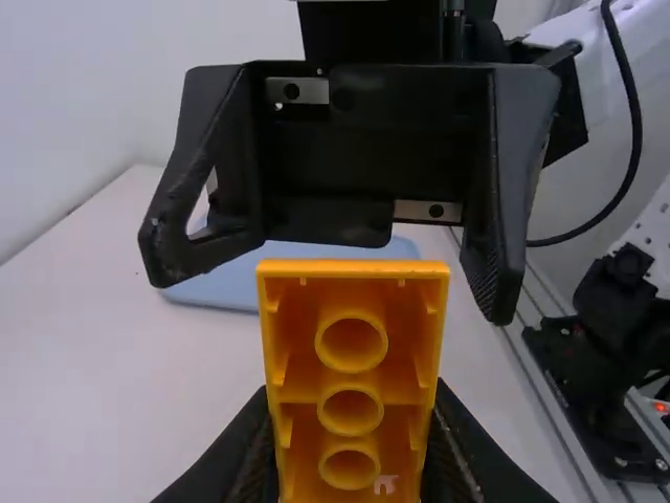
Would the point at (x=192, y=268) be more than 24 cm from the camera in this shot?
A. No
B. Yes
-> A. No
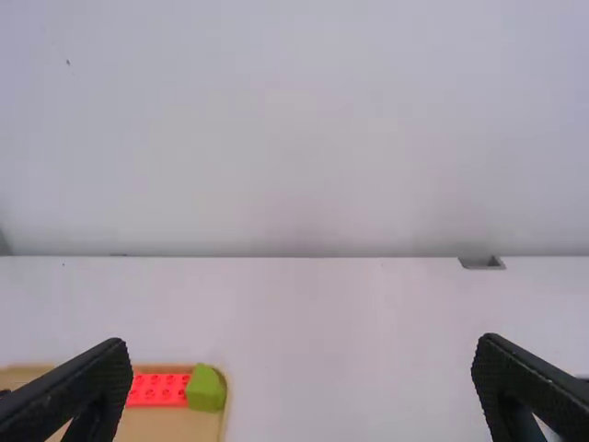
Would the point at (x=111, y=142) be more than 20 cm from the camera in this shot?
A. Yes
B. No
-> A. Yes
